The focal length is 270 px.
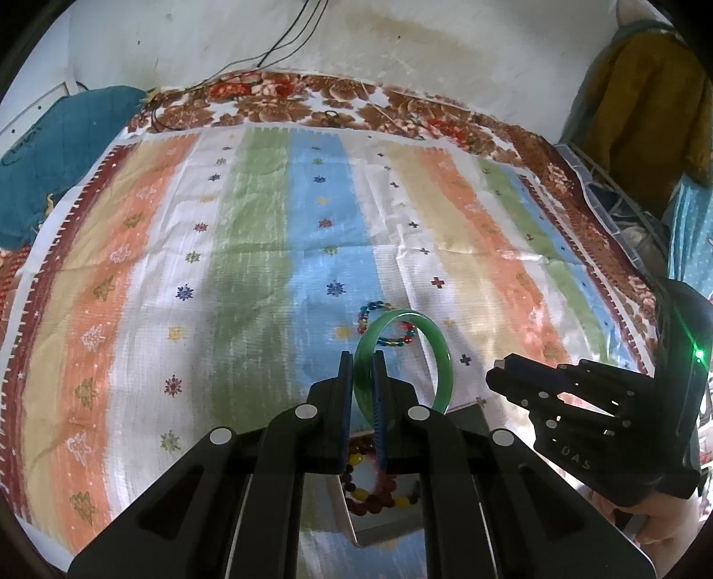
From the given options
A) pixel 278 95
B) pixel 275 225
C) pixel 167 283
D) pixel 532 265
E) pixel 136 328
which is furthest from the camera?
pixel 278 95

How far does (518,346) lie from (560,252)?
0.388m

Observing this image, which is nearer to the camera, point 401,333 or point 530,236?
point 401,333

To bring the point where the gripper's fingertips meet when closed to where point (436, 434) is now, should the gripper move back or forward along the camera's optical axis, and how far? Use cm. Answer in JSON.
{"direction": "back", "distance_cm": 6.2}

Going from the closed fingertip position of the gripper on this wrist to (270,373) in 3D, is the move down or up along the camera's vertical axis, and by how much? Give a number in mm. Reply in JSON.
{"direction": "down", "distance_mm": 45}

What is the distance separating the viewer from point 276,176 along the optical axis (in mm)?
437

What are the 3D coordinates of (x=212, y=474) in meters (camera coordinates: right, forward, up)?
(-0.037, 0.049, -0.044)

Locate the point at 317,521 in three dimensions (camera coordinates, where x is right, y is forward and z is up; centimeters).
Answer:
(-3.9, 17.9, -20.3)

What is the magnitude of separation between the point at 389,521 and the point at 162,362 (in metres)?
0.276

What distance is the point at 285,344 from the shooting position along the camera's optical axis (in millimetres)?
282

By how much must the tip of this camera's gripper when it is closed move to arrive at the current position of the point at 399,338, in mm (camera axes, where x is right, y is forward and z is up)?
(44, 182, -17)

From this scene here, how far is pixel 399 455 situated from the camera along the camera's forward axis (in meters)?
0.065

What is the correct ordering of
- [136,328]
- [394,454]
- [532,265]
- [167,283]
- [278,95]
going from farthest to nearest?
1. [278,95]
2. [532,265]
3. [167,283]
4. [136,328]
5. [394,454]

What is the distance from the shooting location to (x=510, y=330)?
364 millimetres

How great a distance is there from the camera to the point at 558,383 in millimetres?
150

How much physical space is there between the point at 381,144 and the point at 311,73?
0.409 meters

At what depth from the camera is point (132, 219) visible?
314 mm

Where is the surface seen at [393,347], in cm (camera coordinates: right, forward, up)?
(3.7, 30.8, -6.0)

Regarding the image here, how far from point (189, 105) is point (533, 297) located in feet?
3.184

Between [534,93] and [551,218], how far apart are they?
63.4 cm

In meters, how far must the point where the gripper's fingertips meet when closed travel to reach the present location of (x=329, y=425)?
0.056

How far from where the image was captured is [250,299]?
0.988 feet

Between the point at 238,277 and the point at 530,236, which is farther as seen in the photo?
the point at 530,236

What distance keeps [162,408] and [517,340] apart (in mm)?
459

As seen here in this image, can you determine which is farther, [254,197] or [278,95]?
[278,95]

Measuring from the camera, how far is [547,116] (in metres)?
0.830

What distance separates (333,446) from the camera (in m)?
0.068
